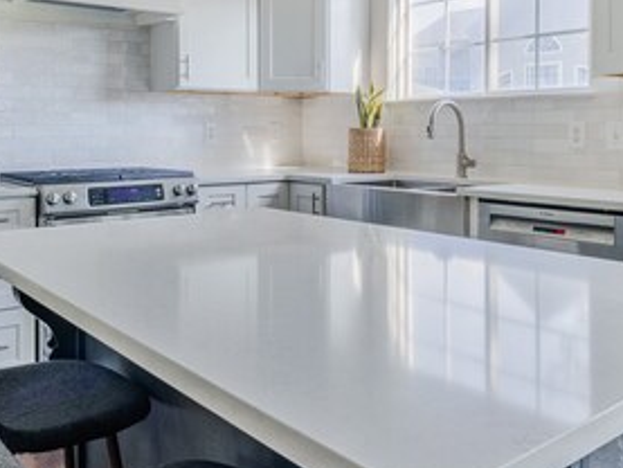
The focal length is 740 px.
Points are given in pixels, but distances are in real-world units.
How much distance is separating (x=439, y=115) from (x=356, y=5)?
0.85m

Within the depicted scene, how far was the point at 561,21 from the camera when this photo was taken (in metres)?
3.45

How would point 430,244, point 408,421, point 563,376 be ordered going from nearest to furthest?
1. point 408,421
2. point 563,376
3. point 430,244

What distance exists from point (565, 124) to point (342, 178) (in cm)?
110

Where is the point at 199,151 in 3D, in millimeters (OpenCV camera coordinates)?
(-674, -493, 4359)

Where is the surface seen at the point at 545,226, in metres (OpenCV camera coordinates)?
(0.86, -0.04, 2.80)

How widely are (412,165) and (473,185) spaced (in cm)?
70

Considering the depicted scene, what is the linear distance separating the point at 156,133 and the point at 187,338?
3.40 metres

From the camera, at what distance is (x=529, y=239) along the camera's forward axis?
2.84 metres

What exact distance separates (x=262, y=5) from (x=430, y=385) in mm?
3679

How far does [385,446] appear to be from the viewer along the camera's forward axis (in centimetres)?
63

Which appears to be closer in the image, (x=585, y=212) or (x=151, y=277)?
(x=151, y=277)

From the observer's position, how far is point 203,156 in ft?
14.4

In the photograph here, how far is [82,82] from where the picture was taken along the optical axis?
3.84m

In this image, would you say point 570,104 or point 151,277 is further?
point 570,104

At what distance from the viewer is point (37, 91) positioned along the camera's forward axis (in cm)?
368

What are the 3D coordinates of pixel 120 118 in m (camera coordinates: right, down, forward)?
(-1.06, -0.64, 4.00)

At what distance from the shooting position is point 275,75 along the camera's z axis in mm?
4180

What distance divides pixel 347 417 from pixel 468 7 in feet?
11.6

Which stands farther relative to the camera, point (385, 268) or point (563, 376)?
point (385, 268)

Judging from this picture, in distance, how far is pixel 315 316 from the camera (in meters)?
1.04

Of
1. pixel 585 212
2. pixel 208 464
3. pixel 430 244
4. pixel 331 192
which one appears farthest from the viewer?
pixel 331 192

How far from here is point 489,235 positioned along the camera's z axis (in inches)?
118
